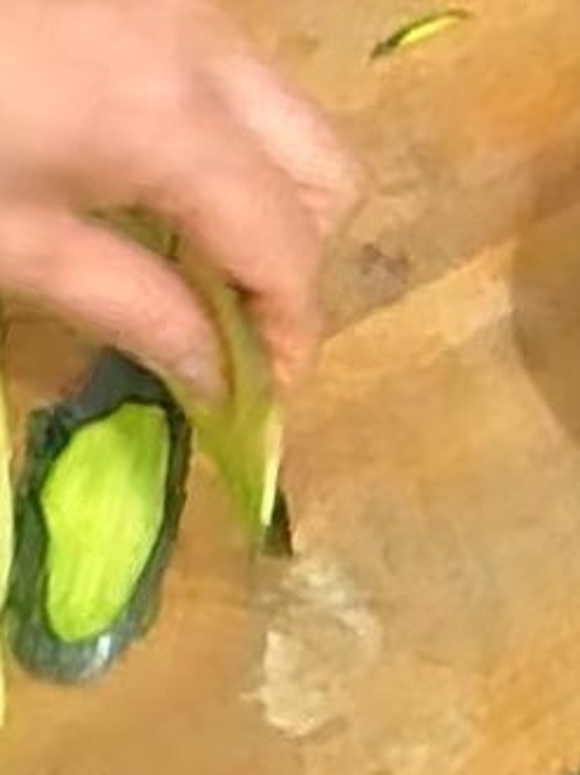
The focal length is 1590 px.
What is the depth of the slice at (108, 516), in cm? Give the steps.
Edges: (125, 355), (59, 683)
Actual size ≈ 8.4 cm
Size in the image = √((125 - 59)² + (683 - 355)²) = 335 px
Depth = focal length · actual size / size in the image = 1590 · 8.4 / 335 = 39.9 cm
